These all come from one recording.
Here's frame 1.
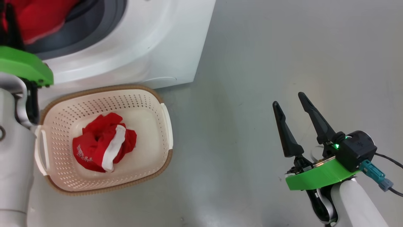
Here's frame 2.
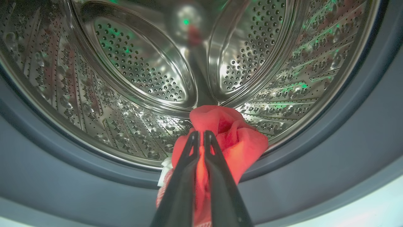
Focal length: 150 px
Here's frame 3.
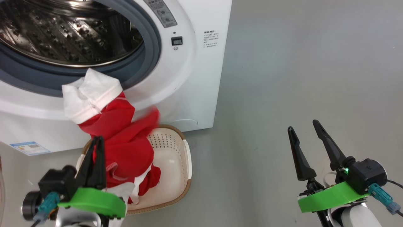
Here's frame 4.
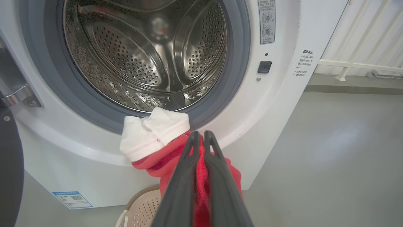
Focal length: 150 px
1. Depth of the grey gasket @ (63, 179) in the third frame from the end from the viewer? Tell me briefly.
About 0.138 m.
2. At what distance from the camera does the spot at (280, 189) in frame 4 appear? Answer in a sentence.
The camera is 0.554 m from the spot at (280, 189) in frame 4.
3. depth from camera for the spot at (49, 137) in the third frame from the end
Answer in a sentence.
I'd say 0.149 m.
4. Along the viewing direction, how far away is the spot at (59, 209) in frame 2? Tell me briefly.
Around 0.123 m.
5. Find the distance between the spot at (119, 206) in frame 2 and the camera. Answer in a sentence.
That's 0.152 m.
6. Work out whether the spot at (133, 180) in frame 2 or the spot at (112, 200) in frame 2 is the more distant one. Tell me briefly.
The spot at (133, 180) in frame 2.
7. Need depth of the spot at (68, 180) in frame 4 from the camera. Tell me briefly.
Looks like 0.342 m.
